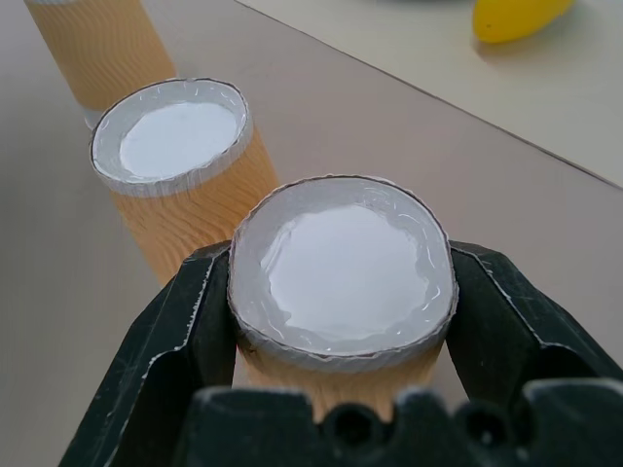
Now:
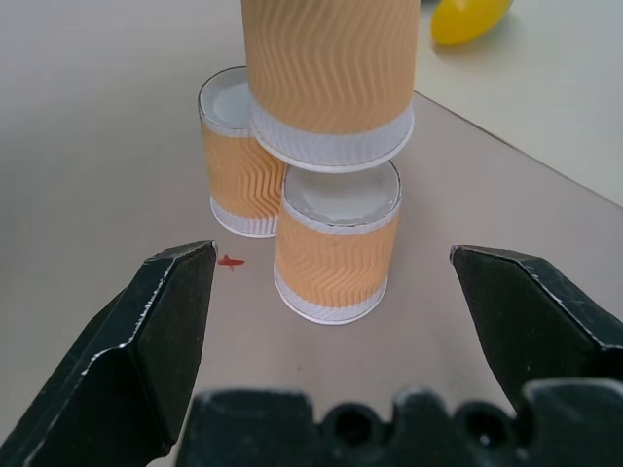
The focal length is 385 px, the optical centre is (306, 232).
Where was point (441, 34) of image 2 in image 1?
[487, 29]
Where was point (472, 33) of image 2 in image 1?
[527, 25]
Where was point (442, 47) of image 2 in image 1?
[486, 46]
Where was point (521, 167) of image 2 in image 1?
[609, 207]
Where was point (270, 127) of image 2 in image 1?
moved
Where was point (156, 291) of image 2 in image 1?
on the gripper
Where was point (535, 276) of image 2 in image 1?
on the gripper
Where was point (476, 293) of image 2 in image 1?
on the gripper
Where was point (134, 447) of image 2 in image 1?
on the gripper
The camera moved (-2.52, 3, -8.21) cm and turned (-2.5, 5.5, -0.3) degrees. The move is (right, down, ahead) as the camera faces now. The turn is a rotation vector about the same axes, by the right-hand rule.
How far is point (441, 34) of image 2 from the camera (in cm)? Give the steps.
Same point in image 1: (487, 29)
Lens distortion: small
With the camera's turn undone = (487, 29) rotated by (2.5, -5.5, 0.3) degrees = (448, 17)
Parallax in y = 17 − 34 = -17 px
Pixels from centre = 17 − 232 = -215 px
Depth = (focal length × move down − pixels from centre × move ahead) ÷ parallax = (385 × 3 − (-215) × (-8.21)) ÷ (-17) = (1155 − 1765.15) ÷ (-17) = -610.15 ÷ (-17) = 35.9 cm
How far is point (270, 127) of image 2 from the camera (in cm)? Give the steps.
Same point in image 1: it moved, so can't triangulate
Depth by eye ≈ 14.9 cm
